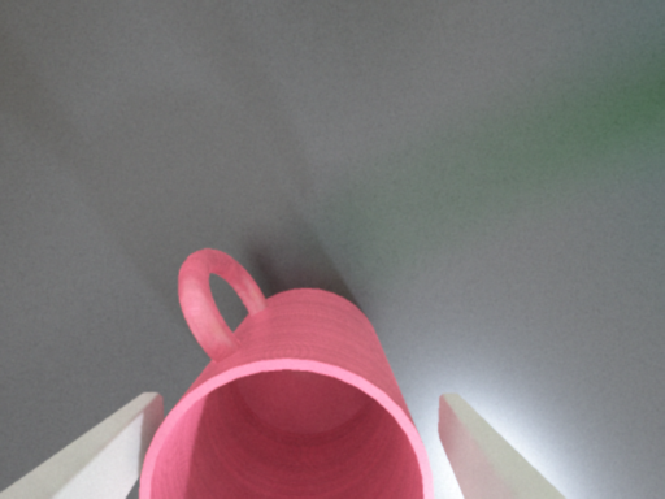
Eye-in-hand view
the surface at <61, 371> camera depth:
0.20 m
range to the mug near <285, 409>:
0.20 m
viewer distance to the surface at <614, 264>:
0.20 m
